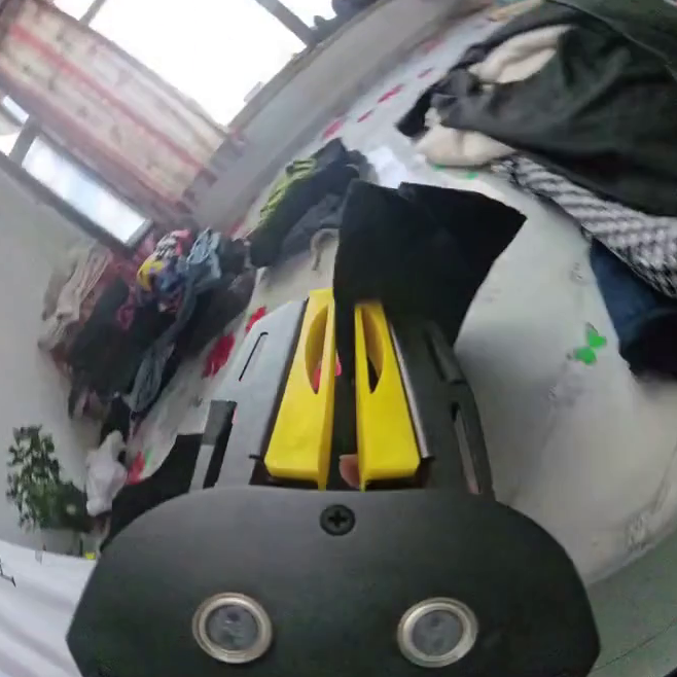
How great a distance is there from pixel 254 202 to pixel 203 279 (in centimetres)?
90.1

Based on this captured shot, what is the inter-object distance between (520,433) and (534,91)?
0.389m

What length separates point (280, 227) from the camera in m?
0.649

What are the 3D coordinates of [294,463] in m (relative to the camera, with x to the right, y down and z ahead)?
(-0.010, 0.030, 0.065)

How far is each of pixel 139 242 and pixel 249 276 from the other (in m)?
1.210

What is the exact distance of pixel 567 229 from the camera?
0.241 metres

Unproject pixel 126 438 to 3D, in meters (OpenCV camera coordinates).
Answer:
(-0.823, 0.425, 0.928)

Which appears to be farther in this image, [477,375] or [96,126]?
[96,126]

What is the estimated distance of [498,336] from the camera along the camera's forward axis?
0.257m

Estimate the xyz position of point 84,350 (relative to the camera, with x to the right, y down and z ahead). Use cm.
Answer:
(-80.8, 6.9, 71.4)

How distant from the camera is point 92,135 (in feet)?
3.365

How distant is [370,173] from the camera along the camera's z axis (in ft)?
2.074

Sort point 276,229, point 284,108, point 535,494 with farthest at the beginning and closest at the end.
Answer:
1. point 284,108
2. point 276,229
3. point 535,494

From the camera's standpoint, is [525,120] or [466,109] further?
[466,109]

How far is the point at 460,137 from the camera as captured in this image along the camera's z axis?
0.380 metres

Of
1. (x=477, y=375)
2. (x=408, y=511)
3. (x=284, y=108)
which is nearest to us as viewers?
(x=408, y=511)

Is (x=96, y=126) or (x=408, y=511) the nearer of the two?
(x=408, y=511)

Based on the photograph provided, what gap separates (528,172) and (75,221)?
196.6 centimetres

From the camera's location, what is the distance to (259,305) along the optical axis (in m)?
0.682

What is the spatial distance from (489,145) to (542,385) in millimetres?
329

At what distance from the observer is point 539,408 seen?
20.3 cm

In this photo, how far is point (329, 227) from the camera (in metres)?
0.582

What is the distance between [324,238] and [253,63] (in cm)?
167.4
